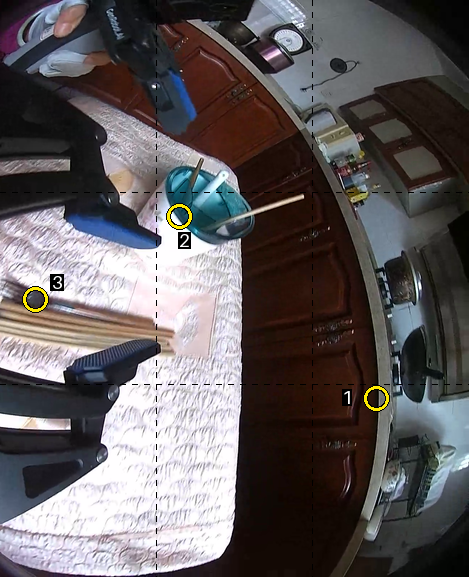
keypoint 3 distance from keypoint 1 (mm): 881
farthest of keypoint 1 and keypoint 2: keypoint 1
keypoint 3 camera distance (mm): 187
